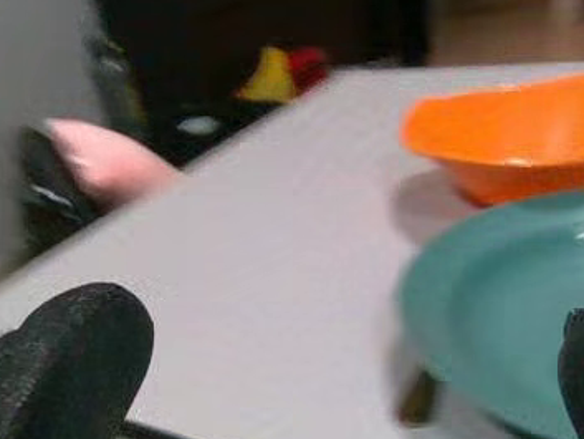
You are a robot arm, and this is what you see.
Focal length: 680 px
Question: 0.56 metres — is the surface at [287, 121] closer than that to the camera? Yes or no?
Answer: no

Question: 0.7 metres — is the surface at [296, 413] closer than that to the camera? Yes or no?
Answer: yes

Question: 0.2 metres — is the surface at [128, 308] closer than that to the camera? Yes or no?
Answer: yes

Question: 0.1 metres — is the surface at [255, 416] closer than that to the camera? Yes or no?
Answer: no

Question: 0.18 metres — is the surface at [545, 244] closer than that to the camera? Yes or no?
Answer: no

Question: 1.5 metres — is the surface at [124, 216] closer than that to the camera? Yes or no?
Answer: yes

